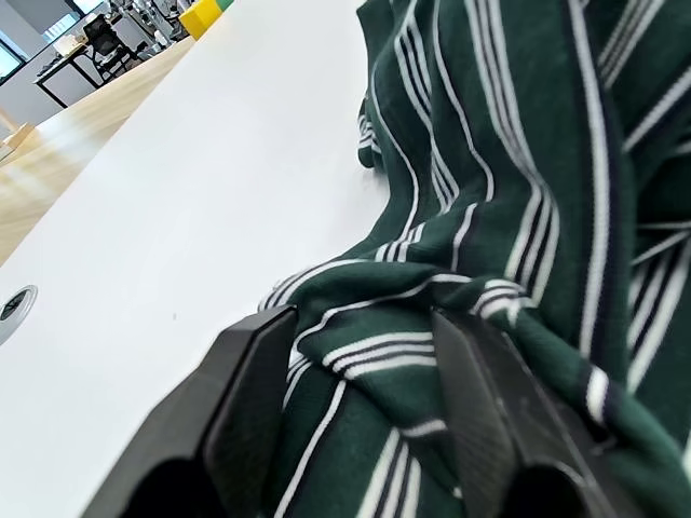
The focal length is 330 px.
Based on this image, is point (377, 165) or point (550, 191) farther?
point (377, 165)

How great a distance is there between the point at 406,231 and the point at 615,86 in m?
0.065

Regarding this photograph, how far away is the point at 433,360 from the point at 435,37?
93mm

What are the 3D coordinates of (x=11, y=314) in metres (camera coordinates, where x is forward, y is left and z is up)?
(0.225, 0.238, -0.024)

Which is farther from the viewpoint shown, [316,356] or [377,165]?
[377,165]

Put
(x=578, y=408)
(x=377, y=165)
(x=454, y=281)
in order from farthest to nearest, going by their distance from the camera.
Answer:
(x=377, y=165) → (x=454, y=281) → (x=578, y=408)

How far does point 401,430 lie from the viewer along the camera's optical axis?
85mm

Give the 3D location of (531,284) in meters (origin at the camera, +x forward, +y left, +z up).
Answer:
(0.081, -0.044, -0.001)

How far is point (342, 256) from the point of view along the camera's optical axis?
0.423 ft

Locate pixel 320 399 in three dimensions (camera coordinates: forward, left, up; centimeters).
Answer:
(9.3, 0.9, -3.4)

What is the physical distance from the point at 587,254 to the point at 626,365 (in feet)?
0.085

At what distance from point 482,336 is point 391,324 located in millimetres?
30

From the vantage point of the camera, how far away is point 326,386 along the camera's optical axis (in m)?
0.094

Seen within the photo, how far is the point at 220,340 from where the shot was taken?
73 millimetres

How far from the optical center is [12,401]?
169 mm

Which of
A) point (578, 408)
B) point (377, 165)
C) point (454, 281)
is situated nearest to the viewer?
point (578, 408)

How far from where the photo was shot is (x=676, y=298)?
0.076 m

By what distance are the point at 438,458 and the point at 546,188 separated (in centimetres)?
7.1

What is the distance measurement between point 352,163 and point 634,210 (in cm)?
12.0

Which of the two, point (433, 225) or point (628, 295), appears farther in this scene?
point (433, 225)

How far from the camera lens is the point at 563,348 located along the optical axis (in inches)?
2.82

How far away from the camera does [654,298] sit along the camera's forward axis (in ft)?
0.258

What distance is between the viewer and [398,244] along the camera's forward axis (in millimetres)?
106
